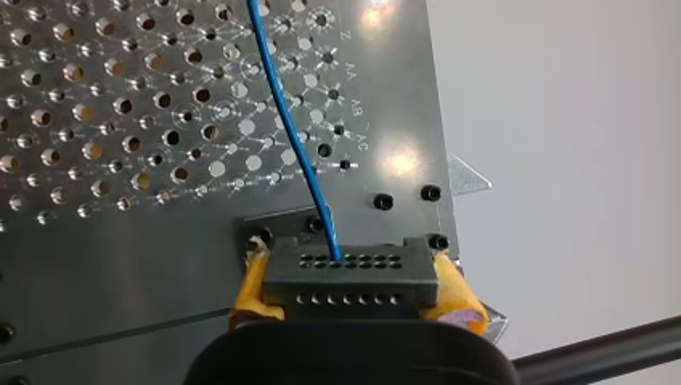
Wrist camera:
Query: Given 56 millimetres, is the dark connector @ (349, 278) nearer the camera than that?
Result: no
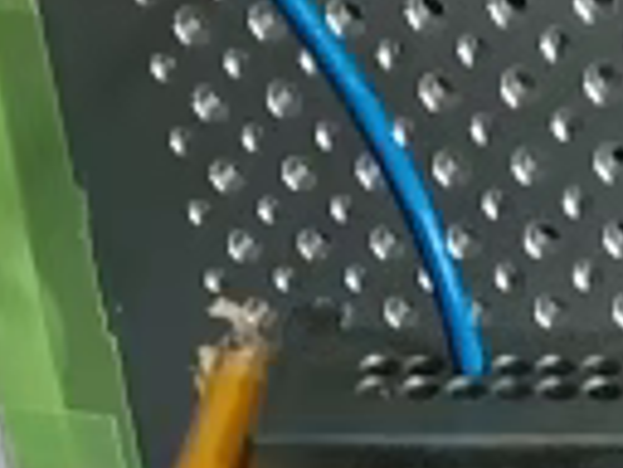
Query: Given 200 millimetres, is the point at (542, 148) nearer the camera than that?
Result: no
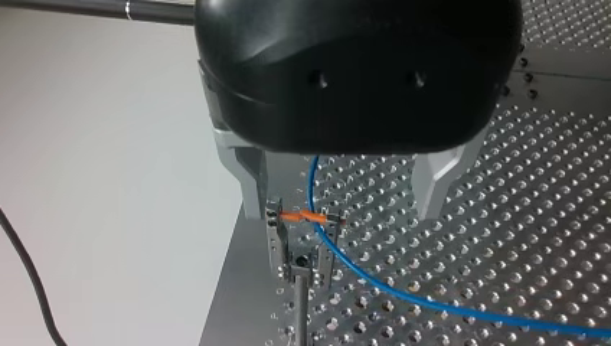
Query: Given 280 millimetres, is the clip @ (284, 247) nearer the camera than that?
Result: yes
